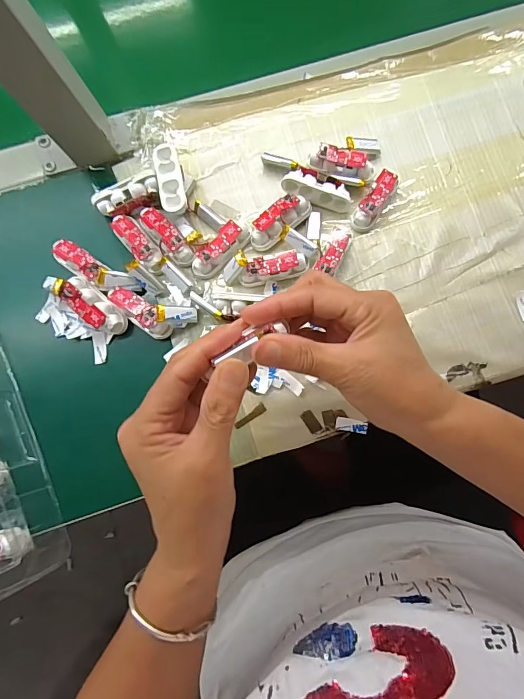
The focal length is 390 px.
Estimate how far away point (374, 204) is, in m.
0.340
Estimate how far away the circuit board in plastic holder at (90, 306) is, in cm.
33.0
